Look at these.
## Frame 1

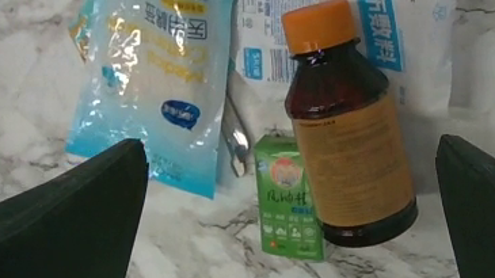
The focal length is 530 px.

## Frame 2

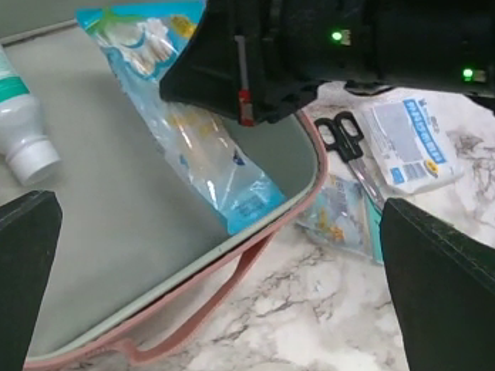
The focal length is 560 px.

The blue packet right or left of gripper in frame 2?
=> left
